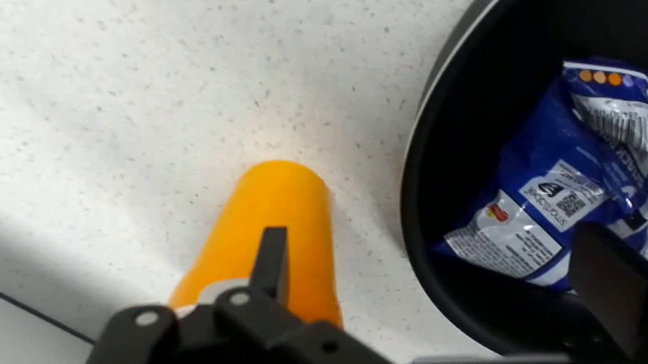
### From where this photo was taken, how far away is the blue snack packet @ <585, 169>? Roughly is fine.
~25 centimetres

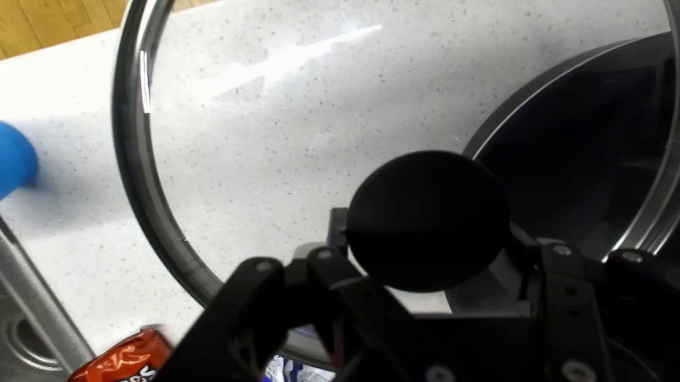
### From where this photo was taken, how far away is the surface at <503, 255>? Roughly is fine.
~15 centimetres

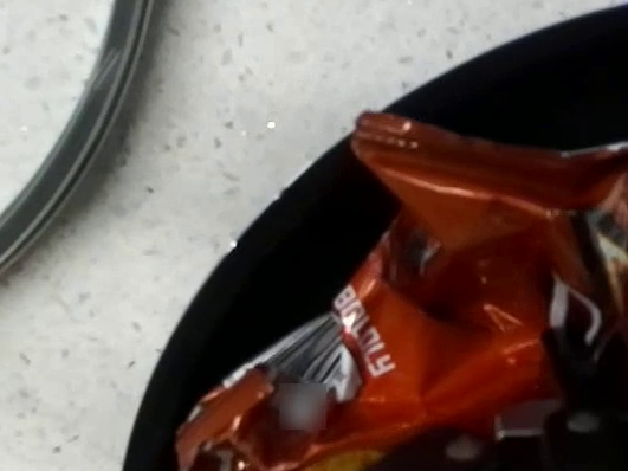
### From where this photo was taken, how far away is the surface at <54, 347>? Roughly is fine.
~25 centimetres

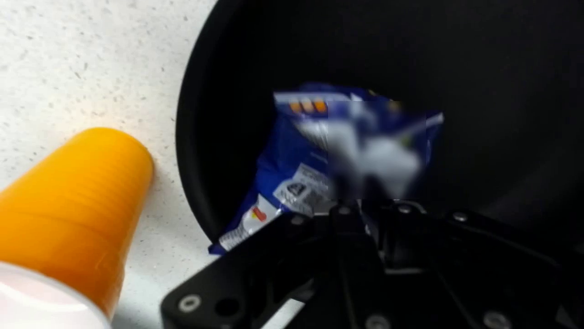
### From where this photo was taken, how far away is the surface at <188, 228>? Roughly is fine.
~29 centimetres

